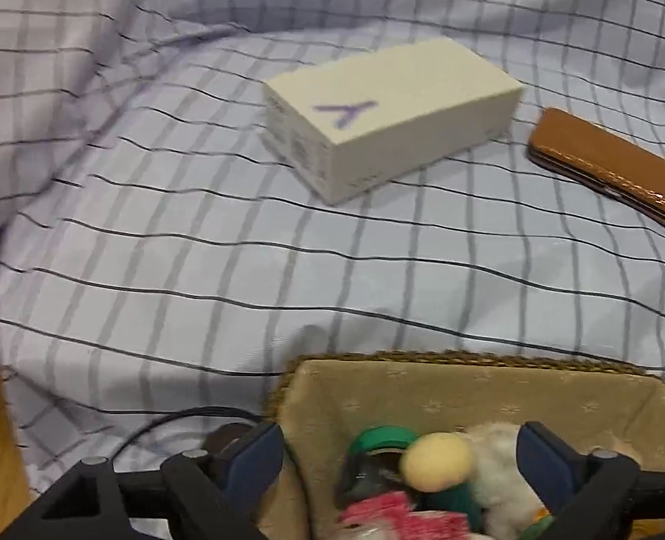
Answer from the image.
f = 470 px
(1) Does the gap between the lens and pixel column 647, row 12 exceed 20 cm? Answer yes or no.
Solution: Yes
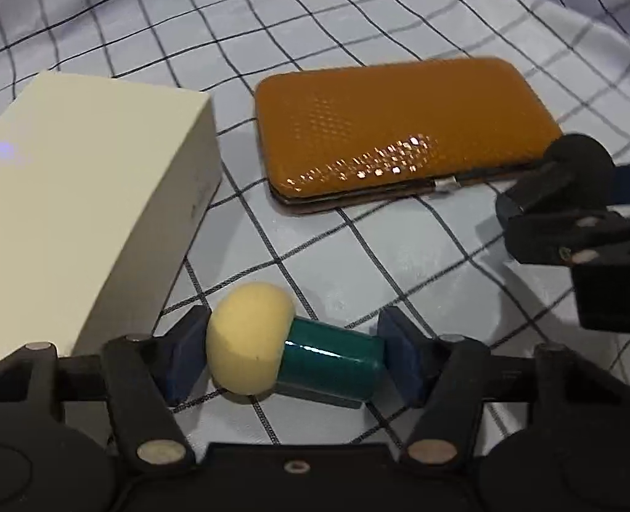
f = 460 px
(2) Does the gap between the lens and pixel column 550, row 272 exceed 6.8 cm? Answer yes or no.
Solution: Yes
